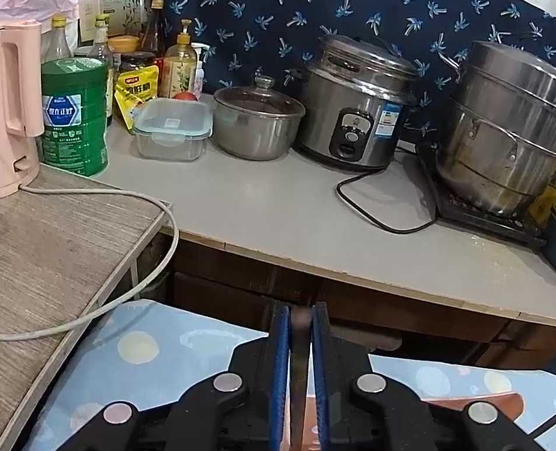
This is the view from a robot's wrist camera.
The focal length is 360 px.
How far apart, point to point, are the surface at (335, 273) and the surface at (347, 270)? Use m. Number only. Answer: 0.018
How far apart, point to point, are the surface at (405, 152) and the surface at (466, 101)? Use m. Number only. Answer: 0.354
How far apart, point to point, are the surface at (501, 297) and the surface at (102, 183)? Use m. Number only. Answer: 0.657
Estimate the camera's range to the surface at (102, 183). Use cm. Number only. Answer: 49.4
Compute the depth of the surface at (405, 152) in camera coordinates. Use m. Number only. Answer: 0.955
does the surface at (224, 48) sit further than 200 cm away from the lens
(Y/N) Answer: N
